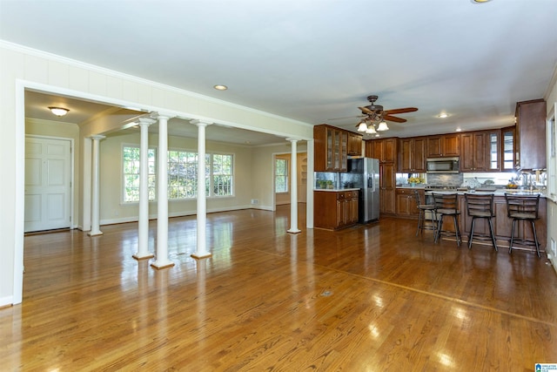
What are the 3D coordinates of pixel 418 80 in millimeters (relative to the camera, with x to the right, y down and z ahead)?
(1797, -1355, 3723)

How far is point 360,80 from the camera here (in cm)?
371

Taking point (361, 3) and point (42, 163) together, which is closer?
point (361, 3)

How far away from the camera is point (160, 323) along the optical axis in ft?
8.07

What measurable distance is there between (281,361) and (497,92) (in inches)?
185

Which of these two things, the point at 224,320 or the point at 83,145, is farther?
the point at 83,145

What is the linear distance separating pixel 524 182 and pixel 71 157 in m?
10.5

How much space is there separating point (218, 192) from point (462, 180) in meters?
7.46

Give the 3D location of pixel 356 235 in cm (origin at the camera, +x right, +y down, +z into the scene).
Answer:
(164, 104, 608)

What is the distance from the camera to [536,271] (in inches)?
148

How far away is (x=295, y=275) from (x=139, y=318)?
179 centimetres

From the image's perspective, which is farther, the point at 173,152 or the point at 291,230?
the point at 173,152

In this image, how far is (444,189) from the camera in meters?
7.76

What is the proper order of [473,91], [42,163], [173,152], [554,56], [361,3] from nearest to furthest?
1. [361,3]
2. [554,56]
3. [473,91]
4. [42,163]
5. [173,152]

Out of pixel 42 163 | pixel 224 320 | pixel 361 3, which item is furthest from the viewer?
pixel 42 163

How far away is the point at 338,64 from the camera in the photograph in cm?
321

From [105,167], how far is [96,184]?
3.99 ft

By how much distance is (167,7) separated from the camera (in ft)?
7.05

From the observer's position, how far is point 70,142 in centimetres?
682

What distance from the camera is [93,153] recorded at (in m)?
6.30

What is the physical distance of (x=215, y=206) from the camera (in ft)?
32.3

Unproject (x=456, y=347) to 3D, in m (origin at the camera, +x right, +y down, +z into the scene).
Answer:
(1.29, 1.17, 2.10)

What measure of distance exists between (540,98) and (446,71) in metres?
2.36
